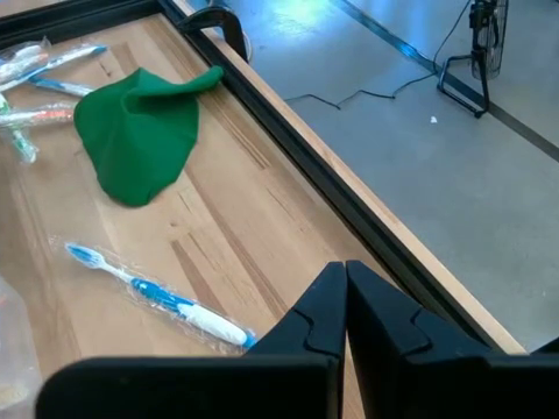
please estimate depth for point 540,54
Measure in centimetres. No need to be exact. Depth: 196 cm.
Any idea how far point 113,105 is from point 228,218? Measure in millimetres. I'd say 194 mm.
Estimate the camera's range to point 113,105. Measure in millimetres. 424 mm or so.
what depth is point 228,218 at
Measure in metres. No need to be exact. Somewhere near 0.35 m.
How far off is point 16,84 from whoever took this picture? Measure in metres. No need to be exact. 0.48 m or so.
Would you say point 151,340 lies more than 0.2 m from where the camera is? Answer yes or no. Yes.
